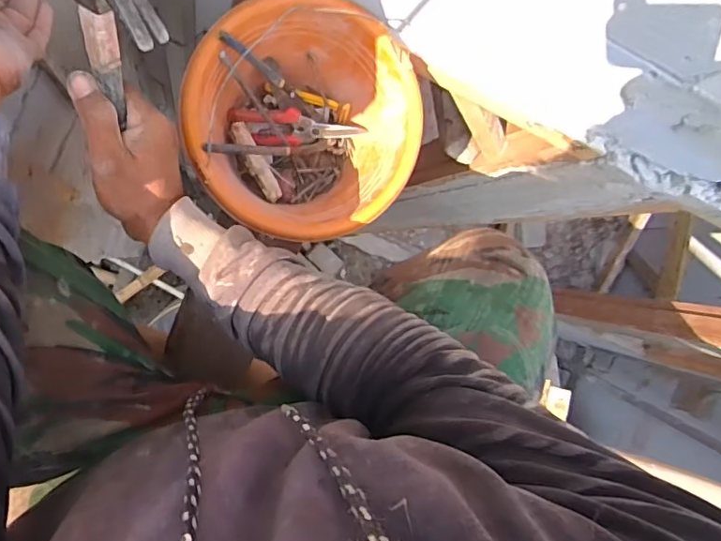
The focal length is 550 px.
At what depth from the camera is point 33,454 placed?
36.6 cm

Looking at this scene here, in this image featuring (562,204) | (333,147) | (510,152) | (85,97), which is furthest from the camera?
(562,204)

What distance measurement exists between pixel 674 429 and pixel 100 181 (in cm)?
270.8

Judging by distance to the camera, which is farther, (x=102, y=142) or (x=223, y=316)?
(x=223, y=316)

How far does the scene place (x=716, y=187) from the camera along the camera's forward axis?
2.441 feet

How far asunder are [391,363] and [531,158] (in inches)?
20.12

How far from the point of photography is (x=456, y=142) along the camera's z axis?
0.932 m

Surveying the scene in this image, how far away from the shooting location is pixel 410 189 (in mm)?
1232

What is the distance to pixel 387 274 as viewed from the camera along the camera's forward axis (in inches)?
23.29

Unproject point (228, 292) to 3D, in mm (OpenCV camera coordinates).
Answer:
(-110, 18, 436)

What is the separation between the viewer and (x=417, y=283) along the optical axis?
1.836 ft

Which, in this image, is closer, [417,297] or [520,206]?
[417,297]

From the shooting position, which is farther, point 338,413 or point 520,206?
point 520,206

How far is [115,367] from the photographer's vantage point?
40.6 cm

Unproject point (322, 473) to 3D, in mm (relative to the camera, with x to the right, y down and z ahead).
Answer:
(-20, 103, 276)

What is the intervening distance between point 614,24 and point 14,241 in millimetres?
504

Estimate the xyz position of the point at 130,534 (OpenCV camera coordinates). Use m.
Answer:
(-0.113, 0.130, 0.252)

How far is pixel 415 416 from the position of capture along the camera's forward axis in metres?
0.386

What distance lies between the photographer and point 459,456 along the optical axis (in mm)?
305

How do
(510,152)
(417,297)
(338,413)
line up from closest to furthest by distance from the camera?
(338,413), (417,297), (510,152)

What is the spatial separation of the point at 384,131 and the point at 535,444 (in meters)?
0.437

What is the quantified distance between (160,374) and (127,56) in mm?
818

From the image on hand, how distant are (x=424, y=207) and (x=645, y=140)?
2.524ft
